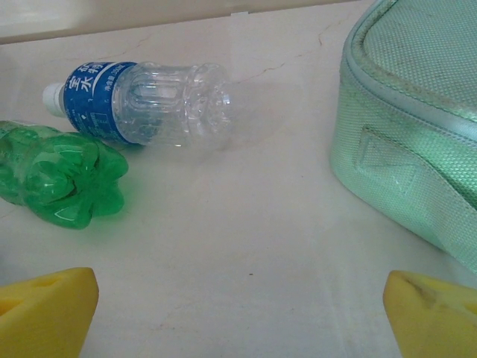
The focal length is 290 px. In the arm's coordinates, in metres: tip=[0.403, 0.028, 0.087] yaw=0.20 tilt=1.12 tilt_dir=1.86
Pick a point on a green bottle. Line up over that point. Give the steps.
Green bottle: pixel (60, 174)
Spot straight below the gripper: (264, 328)
Error right in the picture ~ -0.108 m
Error up in the picture ~ 0.072 m
Picture right, in the arm's axes = (cos(yaw), sin(yaw)) = (cos(0.20), sin(0.20)) = (0.980, 0.199)
Picture up, in the arm's axes = (-sin(yaw), cos(yaw)) = (-0.199, 0.980)
Move = error right * picture right + error up * picture up = -0.108 * (0.980, 0.199) + 0.072 * (-0.199, 0.980) = (-0.120, 0.049) m
Goal = tip + move = (0.403, 0.028) + (-0.120, 0.049) = (0.283, 0.077) m
Length of the move = sqrt((-0.120)**2 + 0.049**2) = 0.130 m
Already lined up (within 0.02 m)? 0.130 >= 0.02, so no
